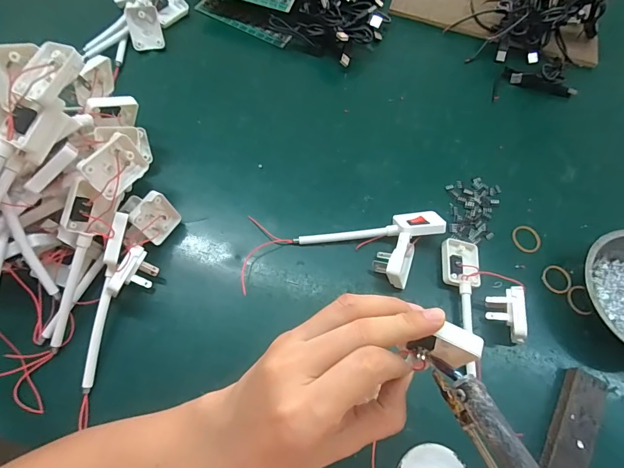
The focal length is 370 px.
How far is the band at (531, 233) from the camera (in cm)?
41.4
